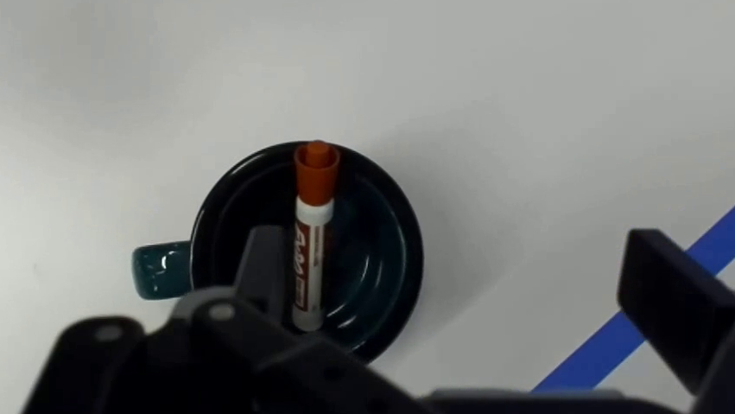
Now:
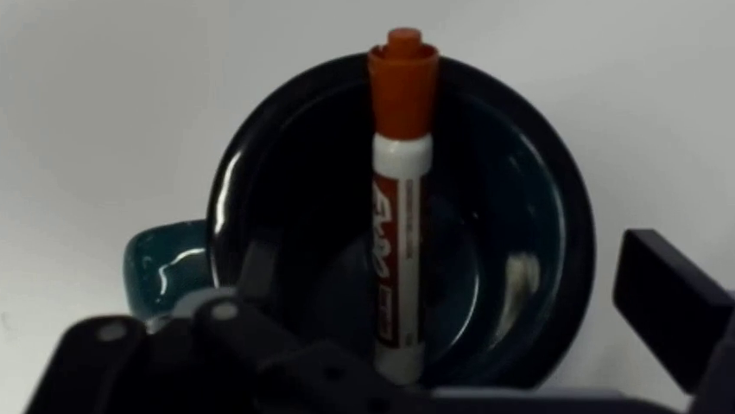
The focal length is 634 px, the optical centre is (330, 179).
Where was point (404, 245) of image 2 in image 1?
[313, 259]
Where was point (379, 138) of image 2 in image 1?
[300, 201]
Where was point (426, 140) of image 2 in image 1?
[329, 205]
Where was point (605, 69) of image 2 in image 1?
[479, 104]
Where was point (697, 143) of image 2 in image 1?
[533, 165]
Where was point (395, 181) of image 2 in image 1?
[308, 226]
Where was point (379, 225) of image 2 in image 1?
[298, 246]
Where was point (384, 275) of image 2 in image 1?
[300, 272]
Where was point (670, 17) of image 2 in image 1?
[533, 65]
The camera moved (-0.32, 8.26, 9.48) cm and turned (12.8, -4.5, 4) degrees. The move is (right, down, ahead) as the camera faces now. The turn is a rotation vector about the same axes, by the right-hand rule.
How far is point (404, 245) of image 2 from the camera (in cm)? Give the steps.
Same point in image 1: (313, 259)
Lens distortion: small
Without the rotation = (313, 259) rotated by (-12.8, 4.5, -4) degrees = (375, 409)
Shift in y = 409 - 245 = 164 px
Pixels from centre = 409 - 179 = 230 px
Depth = (focal length * move down - pixels from centre * move ahead) / shift = (634 * 8.26 - 230 * 9.48) / 164 = (5236.84 - 2180.4) / 164 = 3056.44 / 164 = 18.6 cm
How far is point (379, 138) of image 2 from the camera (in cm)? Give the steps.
Same point in image 1: (300, 201)
Lens distortion: small
Without the rotation = (300, 201) rotated by (-12.8, 4.5, -4) degrees = (357, 347)
Shift in y = 347 - 138 = 209 px
Pixels from centre = 347 - 179 = 168 px
Depth = (focal length * move down - pixels from centre * move ahead) / shift = (634 * 8.26 - 168 * 9.48) / 209 = (5236.84 - 1592.64) / 209 = 3644.2 / 209 = 17.4 cm
